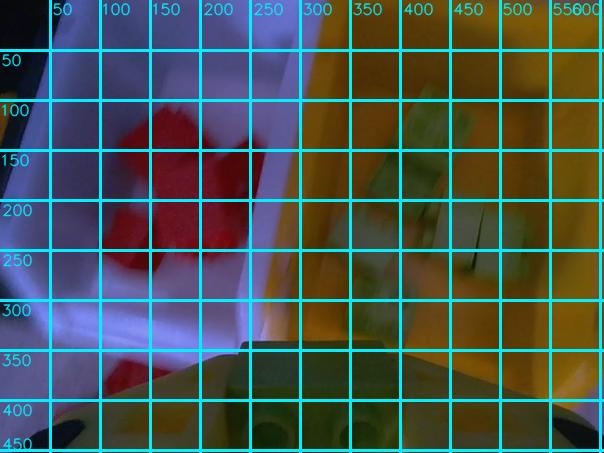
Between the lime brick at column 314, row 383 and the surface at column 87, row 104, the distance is 7.4 inches.
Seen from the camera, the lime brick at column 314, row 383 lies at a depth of 2.9 inches.
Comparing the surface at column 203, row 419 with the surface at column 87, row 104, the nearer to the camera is the surface at column 203, row 419.
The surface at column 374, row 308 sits 7.9 inches from the camera.
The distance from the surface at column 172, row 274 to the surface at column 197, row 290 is 0.7 inches.
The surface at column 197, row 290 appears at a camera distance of 9.4 inches.
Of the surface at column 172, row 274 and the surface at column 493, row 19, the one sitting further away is the surface at column 172, row 274.
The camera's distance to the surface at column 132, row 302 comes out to 9.5 inches.
